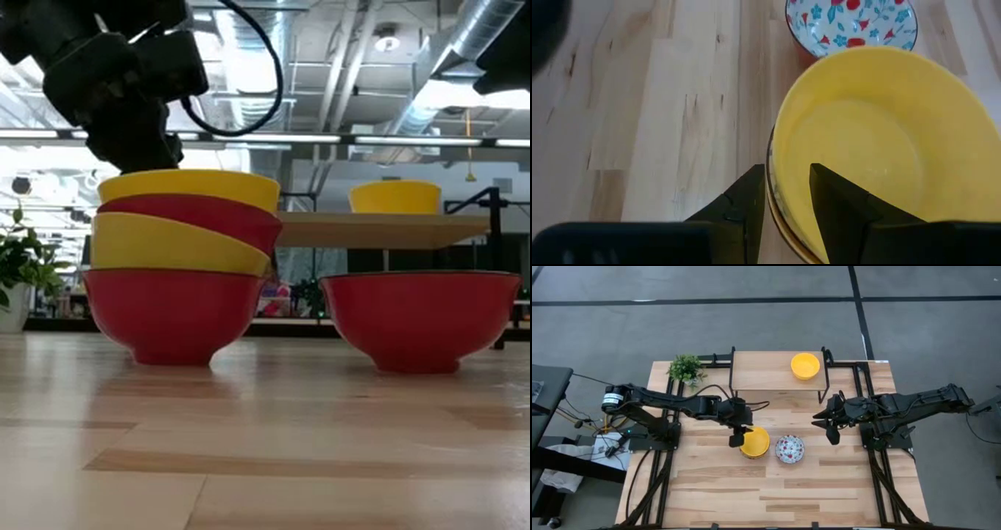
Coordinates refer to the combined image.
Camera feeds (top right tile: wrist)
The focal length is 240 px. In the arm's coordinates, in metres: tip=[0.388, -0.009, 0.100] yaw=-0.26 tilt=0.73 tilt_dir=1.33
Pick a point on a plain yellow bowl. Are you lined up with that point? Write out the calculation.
Plain yellow bowl: pixel (869, 147)
Spot straight below the gripper: (787, 186)
Offset right in the image ~ 0.055 m
Offset up in the image ~ 0.026 m
Image right, in the arm's axes = (cos(yaw), sin(yaw)) = (cos(-0.26), sin(-0.26)) = (0.966, -0.257)
Image up, in the arm's axes = (-sin(yaw), cos(yaw)) = (0.257, 0.966)
Move = offset right * image right + offset up * image up = 0.055 * (0.966, -0.257) + 0.026 * (0.257, 0.966) = (0.060, 0.011) m
Target = tip + move = (0.388, -0.009) + (0.060, 0.011) = (0.448, 0.002) m
Distance to move = sqrt(0.060**2 + 0.011**2) = 0.061 m
Lined up (within 0.02 m)? 0.061 >= 0.02, so no
